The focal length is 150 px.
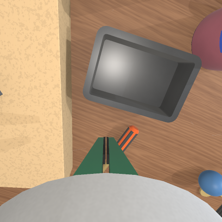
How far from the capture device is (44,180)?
207mm

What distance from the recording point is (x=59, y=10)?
0.487ft

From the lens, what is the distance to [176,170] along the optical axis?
0.268m

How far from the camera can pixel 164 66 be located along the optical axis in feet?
0.685

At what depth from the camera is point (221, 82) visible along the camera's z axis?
0.220 metres

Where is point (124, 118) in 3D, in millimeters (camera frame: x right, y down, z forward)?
(21, 12, 236)

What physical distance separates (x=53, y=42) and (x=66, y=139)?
12.1 centimetres

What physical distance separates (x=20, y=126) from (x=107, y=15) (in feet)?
0.584

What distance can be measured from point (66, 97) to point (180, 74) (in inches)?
5.94

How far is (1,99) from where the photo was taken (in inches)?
6.70

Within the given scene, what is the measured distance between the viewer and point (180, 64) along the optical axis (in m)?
0.202

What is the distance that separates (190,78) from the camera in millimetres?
172

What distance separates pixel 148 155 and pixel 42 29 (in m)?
0.236

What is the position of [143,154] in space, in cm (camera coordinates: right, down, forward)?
(5.6, 7.4, 25.7)

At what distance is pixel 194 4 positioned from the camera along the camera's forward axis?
0.619ft

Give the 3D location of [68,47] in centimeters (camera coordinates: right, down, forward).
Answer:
(-5.4, -8.0, 18.7)
